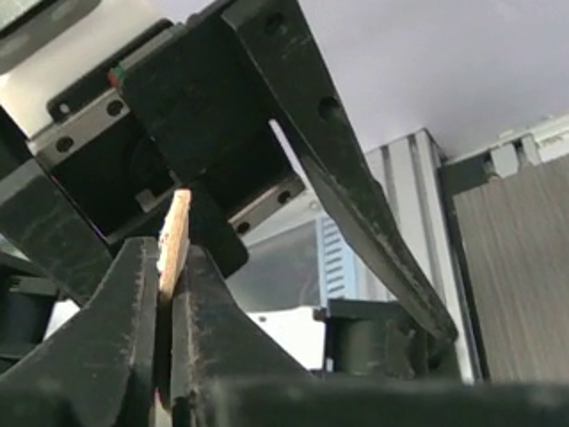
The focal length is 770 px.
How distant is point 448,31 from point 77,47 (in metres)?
0.532

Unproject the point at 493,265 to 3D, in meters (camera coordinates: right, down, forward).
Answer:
(0.169, 0.042, 0.668)

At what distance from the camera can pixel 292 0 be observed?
0.759 ft

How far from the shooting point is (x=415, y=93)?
2.502 ft

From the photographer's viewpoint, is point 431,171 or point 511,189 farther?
point 431,171

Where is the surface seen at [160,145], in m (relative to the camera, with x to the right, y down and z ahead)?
(-0.040, -0.022, 0.244)

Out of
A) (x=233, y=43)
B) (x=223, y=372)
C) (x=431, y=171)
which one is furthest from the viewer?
(x=431, y=171)

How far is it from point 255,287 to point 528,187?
28.3 centimetres

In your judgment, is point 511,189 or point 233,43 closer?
point 233,43

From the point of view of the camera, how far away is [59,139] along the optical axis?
22.8 centimetres

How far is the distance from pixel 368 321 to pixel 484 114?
13.53 inches

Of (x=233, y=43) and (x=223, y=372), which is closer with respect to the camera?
(x=223, y=372)

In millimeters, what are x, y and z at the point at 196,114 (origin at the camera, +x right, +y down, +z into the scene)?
(-29, -32, 244)

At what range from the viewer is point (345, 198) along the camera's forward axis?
0.243 m

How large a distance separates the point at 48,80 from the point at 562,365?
18.60 inches

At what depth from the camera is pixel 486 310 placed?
647 mm

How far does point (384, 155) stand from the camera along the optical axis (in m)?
0.809

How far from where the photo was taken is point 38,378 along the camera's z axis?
80 millimetres

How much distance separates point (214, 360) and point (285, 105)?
6.20 inches

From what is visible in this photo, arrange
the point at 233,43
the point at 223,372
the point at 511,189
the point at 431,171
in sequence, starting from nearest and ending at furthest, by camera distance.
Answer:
the point at 223,372, the point at 233,43, the point at 511,189, the point at 431,171

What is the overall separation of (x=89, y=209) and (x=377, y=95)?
55.7 cm

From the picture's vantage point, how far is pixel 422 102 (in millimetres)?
774

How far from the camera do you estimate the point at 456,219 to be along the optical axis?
72.6 centimetres
